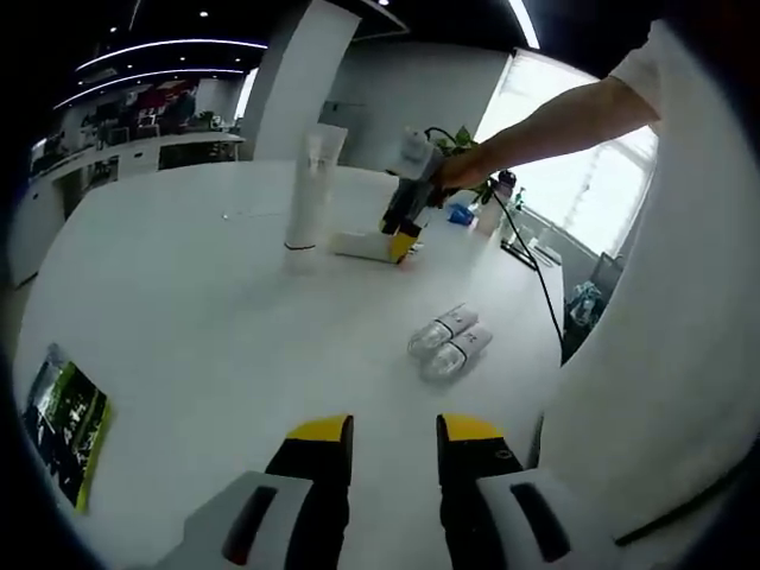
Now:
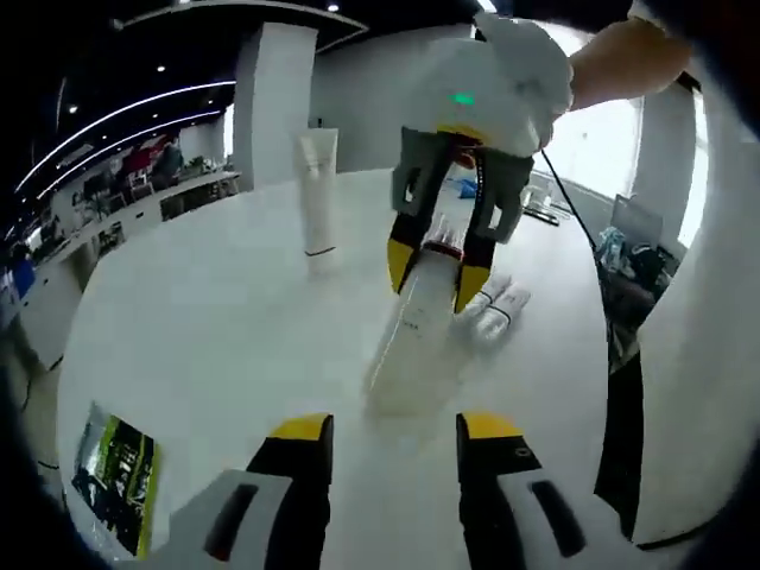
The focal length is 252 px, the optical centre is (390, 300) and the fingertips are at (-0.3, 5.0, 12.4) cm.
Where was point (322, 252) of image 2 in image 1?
[303, 248]
